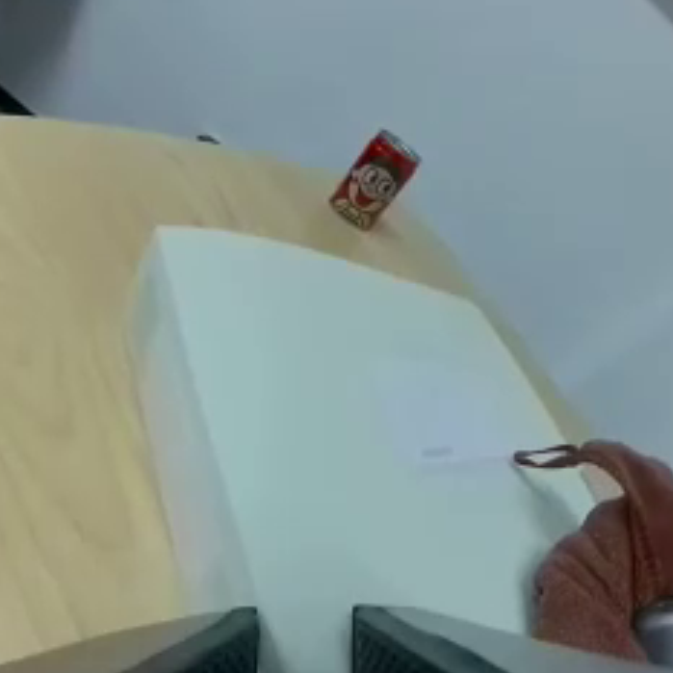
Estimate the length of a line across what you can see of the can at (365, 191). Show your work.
True span: about 9.0 cm
Endpoints: (345, 219), (402, 142)
Apparent span = sqrt((402 - 345)^2 + (219 - 142)^2) = 96 px
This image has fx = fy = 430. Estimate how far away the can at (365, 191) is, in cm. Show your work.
Depth = focal length * true span / apparent span = 430 * 9.0 / 96 = 40.3 cm
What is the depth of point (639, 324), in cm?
87.3
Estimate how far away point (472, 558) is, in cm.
14.5
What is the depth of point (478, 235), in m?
0.948
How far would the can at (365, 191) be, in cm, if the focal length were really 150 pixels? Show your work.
Depth = focal length * true span / apparent span = 150 * 9.0 / 96 = 14.1 cm
